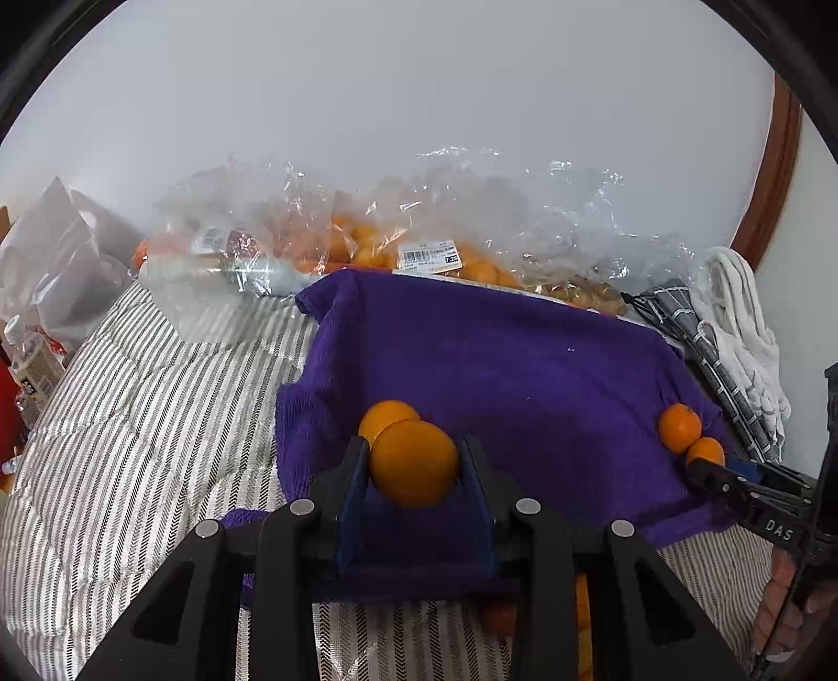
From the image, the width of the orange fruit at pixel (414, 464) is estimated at 1.3 in.
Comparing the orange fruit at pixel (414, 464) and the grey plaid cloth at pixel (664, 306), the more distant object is the grey plaid cloth.
